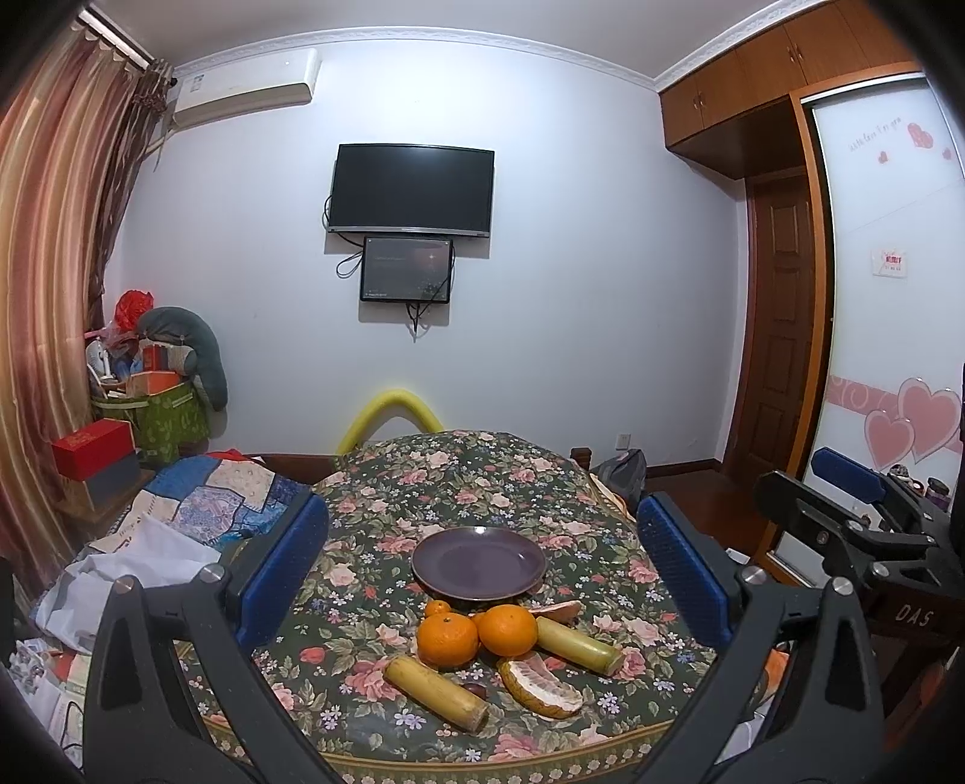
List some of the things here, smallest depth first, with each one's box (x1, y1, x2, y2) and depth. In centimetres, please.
sugarcane piece: [384, 655, 489, 733]; 23.2 cm
orange fruit: [417, 612, 479, 668]; 30.9 cm
orange fruit: [476, 604, 537, 657]; 31.4 cm
sugarcane piece: [536, 617, 624, 677]; 32.4 cm
orange fruit: [424, 599, 452, 618]; 38.2 cm
purple plate: [411, 526, 546, 602]; 50.2 cm
patchwork quilt: [112, 455, 305, 551]; 78.9 cm
wall-mounted television: [329, 144, 495, 236]; 146.1 cm
small black monitor: [360, 236, 454, 303]; 151.7 cm
yellow foam tube: [337, 388, 443, 454]; 173.3 cm

